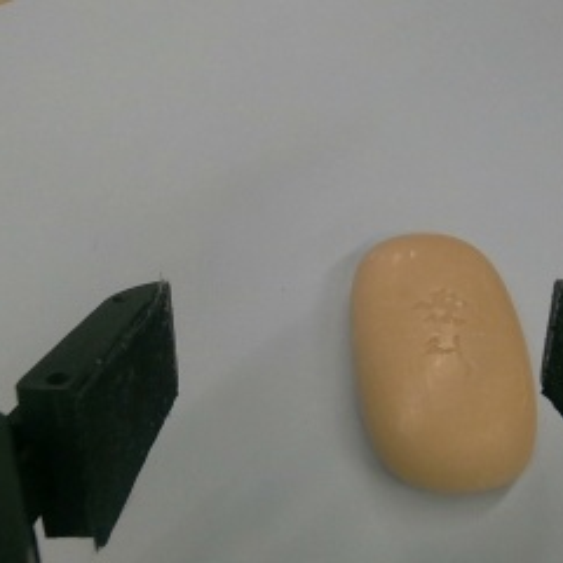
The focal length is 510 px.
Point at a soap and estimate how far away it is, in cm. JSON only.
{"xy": [439, 350], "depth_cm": 16.0}
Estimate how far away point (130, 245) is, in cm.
20.9
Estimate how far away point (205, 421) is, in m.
0.172
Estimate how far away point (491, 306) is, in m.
0.170
